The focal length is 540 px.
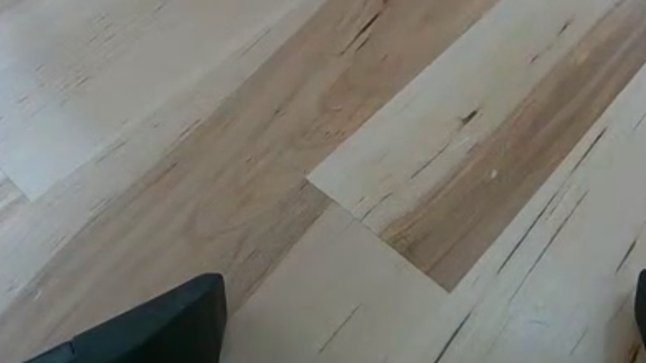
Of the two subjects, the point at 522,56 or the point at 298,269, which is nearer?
the point at 298,269

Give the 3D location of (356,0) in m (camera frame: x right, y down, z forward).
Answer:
(0.010, -0.054, 0.164)

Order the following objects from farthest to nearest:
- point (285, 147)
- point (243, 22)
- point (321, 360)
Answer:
point (243, 22) → point (285, 147) → point (321, 360)

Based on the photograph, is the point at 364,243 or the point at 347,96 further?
the point at 347,96

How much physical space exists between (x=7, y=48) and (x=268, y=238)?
102 mm

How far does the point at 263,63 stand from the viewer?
0.15 m

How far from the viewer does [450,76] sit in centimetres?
14.5

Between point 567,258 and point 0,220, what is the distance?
0.438 feet

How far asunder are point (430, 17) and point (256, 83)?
2.15 inches

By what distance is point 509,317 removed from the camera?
11.0 centimetres

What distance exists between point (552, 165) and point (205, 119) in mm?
90

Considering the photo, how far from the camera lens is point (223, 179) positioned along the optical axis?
13.5cm

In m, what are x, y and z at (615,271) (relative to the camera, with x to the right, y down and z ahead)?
(0.065, 0.020, 0.112)

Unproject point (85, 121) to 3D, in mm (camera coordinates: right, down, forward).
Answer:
(-62, -16, 149)

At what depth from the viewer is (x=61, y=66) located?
160mm

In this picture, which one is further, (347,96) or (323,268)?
(347,96)

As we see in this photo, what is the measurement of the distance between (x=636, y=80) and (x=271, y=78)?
0.328 feet

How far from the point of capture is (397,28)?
0.16 metres

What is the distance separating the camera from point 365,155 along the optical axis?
13.4 centimetres

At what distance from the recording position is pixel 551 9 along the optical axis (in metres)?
0.15

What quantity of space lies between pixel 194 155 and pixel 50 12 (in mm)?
74

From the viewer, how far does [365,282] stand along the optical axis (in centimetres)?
11.7

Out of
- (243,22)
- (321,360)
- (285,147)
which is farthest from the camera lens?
(243,22)
